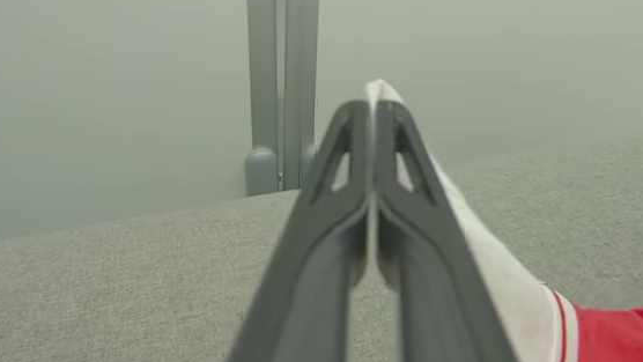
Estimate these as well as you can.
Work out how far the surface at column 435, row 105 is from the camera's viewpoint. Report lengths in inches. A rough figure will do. 29 in.
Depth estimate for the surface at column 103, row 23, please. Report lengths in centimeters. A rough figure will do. 57 cm.
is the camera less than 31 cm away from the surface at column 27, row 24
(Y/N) N.
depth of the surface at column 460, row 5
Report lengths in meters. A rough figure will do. 0.67 m.
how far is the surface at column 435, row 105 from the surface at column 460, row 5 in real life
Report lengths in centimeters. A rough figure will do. 14 cm.
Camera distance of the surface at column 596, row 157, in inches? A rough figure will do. 19 in.
